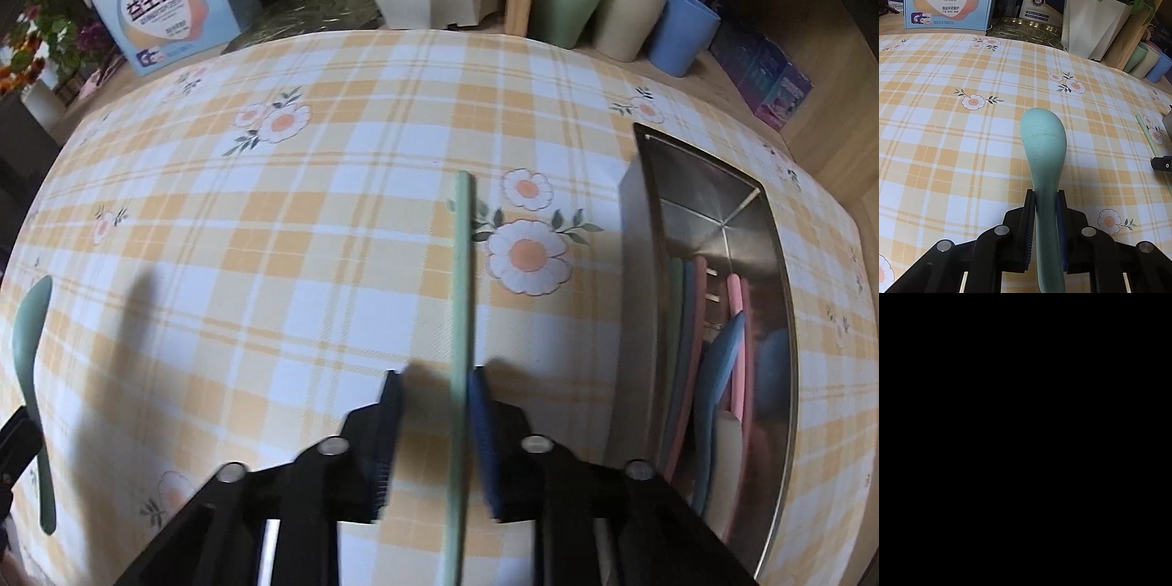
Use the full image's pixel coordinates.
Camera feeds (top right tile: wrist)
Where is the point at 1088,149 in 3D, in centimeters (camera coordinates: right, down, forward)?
(7.9, 0.3, 22.9)

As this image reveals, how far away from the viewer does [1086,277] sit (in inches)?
5.42

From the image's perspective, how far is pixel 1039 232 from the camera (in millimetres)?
111

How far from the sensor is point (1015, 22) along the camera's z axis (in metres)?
0.513

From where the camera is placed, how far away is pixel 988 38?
1.170 ft

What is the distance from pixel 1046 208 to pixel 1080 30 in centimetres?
41.5

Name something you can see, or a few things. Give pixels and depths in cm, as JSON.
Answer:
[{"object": "pale green spoon", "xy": [1044, 138], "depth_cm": 13.5}]

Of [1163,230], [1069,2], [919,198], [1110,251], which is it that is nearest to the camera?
[1110,251]

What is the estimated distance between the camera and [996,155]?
0.647 ft

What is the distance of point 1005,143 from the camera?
209 mm

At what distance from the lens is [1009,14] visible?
51.6cm

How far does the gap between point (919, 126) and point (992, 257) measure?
0.609ft

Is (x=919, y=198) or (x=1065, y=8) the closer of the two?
(x=919, y=198)

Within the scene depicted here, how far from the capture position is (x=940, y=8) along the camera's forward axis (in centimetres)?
37.3

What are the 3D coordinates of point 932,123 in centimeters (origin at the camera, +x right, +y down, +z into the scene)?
(-10.9, -2.6, 20.3)

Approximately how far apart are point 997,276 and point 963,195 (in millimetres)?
117

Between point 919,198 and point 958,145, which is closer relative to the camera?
point 919,198

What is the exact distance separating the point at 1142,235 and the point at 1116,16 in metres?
0.417
